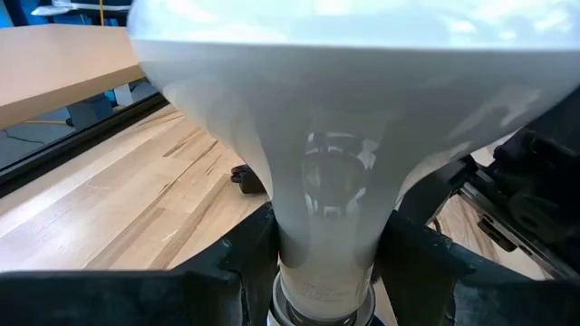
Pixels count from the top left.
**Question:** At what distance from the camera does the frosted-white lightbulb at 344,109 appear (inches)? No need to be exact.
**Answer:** 2 in or so.

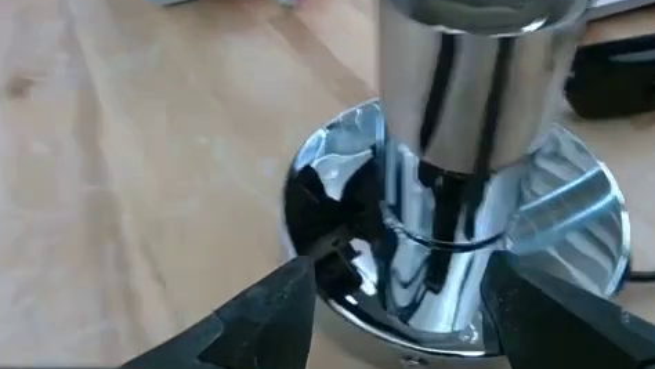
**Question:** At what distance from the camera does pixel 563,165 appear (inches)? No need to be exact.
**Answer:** 5 in or so.

